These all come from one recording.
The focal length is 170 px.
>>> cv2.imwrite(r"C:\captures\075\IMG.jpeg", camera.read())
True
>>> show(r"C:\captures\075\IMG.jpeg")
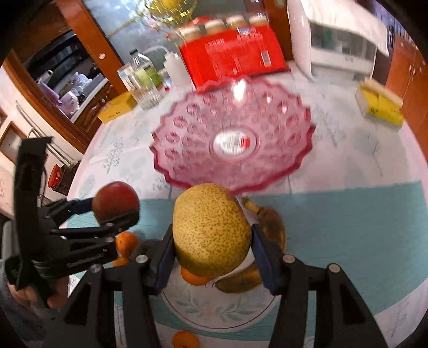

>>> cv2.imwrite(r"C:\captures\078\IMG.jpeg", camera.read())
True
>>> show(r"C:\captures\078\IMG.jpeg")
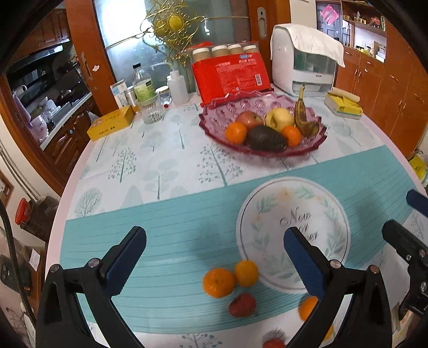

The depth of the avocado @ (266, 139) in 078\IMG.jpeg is 11.4 in.
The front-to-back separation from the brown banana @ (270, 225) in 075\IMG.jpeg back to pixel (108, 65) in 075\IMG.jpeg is 10.4 in.
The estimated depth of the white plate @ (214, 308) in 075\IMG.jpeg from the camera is 7.4 in.
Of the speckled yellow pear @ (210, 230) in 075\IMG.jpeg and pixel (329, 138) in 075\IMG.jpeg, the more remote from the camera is pixel (329, 138) in 075\IMG.jpeg.
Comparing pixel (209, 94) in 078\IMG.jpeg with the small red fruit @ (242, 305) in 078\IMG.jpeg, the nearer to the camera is the small red fruit @ (242, 305) in 078\IMG.jpeg.
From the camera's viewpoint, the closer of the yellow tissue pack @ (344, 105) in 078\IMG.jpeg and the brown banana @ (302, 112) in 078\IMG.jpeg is the brown banana.
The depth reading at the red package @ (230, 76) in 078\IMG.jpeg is 17.8 in.
